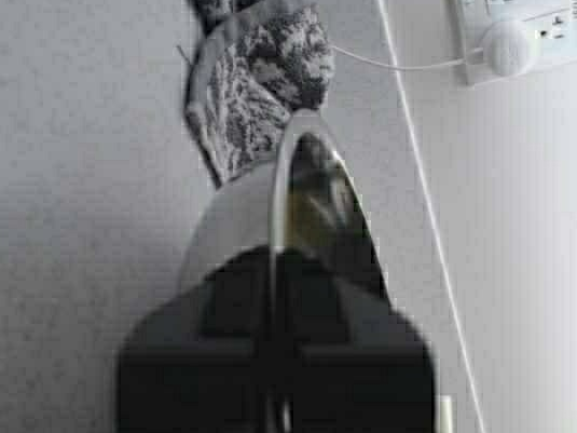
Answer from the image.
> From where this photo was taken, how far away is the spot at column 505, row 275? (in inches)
About 28.3 in from the camera.
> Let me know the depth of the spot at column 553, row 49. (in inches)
Estimated at 22.2 in.
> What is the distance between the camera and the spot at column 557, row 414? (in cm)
Close to 87.0 cm.
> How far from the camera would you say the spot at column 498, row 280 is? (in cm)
It's 71.7 cm away.
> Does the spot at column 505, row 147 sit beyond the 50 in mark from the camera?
no
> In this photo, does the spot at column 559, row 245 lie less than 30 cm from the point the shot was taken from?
no
